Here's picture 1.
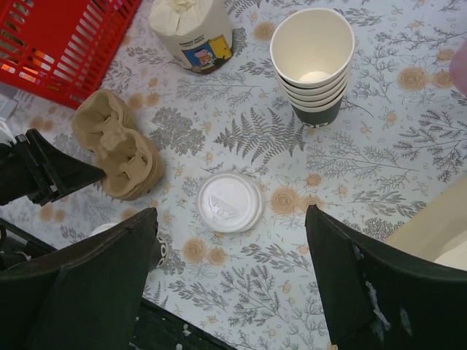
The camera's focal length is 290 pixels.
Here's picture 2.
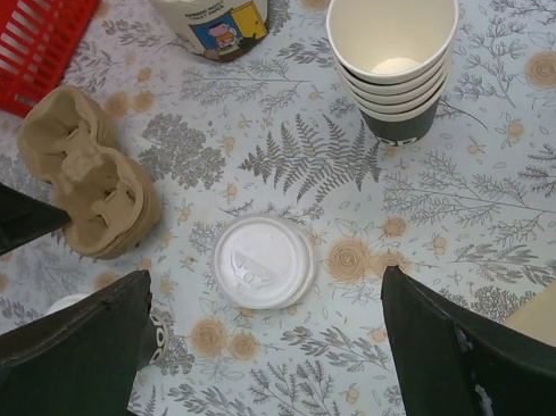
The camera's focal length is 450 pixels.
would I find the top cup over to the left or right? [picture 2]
right
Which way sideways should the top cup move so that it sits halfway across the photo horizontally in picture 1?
left
